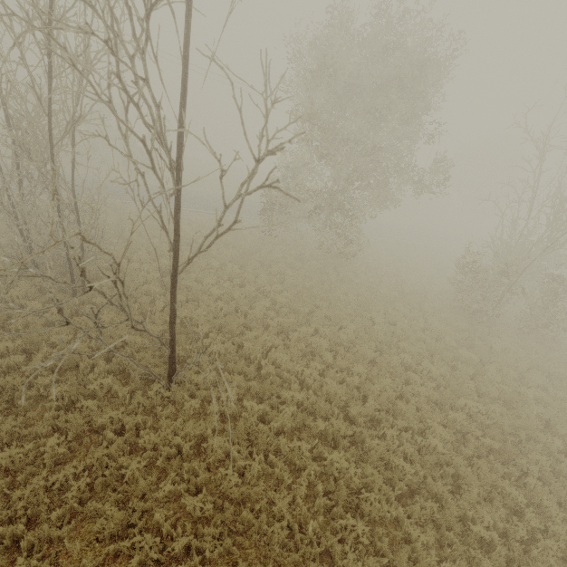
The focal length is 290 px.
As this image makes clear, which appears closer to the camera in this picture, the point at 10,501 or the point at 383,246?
the point at 10,501

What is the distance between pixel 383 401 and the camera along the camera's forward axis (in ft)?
30.3

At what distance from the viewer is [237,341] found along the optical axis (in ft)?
34.7

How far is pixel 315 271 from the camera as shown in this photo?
17644mm

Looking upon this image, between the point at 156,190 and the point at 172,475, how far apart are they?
979 inches

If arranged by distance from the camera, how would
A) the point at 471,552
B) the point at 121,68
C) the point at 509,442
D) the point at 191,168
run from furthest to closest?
the point at 191,168 → the point at 121,68 → the point at 509,442 → the point at 471,552

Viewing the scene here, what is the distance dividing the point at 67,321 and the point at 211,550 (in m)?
5.10

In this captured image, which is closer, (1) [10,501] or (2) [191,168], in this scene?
(1) [10,501]

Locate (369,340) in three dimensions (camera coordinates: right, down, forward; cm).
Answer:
(369, 245, 1248)

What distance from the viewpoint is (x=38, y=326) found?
8.56 m

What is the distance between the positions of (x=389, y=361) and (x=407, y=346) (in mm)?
2103

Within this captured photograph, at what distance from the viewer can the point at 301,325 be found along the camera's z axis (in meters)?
12.2

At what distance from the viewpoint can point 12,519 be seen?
5191 mm

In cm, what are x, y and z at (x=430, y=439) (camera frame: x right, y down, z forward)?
(440, 468, 866)

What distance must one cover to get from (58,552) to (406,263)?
23648 millimetres

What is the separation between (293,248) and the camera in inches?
791

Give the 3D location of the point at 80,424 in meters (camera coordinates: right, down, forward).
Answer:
(-4.70, 3.25, 6.68)

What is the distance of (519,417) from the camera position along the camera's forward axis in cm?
1038

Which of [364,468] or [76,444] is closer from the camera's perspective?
[76,444]

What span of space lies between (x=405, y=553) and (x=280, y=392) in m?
4.48

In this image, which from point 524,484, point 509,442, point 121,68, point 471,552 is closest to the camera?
point 471,552

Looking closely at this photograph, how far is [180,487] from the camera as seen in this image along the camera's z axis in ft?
19.8
